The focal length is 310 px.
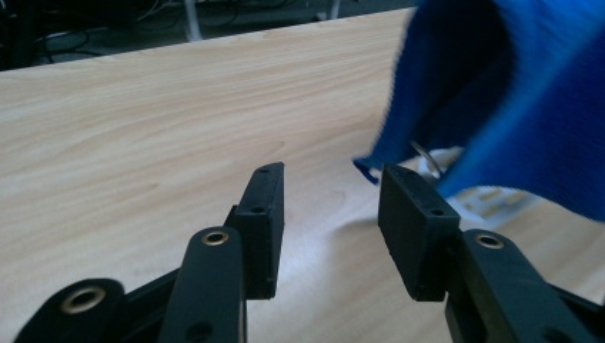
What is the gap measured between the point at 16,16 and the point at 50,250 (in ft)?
5.22

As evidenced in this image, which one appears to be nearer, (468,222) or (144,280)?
(144,280)

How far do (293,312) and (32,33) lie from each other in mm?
1686

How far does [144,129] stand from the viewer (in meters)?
0.25

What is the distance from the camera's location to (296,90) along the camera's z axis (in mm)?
297

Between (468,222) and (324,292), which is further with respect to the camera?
(468,222)

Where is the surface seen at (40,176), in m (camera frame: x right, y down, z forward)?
(-0.179, 0.003, 0.210)

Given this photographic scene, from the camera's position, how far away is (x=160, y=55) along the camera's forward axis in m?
0.31

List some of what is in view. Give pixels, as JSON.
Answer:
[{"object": "cloth", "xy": [512, 92]}]

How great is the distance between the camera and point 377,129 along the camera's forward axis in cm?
27.4

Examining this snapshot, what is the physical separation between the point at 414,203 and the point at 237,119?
8.32 inches

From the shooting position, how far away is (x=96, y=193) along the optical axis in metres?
0.21

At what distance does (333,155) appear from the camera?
248mm

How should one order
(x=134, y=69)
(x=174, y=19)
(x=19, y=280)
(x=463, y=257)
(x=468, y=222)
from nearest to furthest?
1. (x=463, y=257)
2. (x=19, y=280)
3. (x=468, y=222)
4. (x=134, y=69)
5. (x=174, y=19)

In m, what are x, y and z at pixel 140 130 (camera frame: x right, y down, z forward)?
(-0.129, -0.033, 0.245)

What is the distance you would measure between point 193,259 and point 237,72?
275 mm

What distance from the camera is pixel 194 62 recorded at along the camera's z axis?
0.31 metres

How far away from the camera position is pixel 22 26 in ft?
4.04
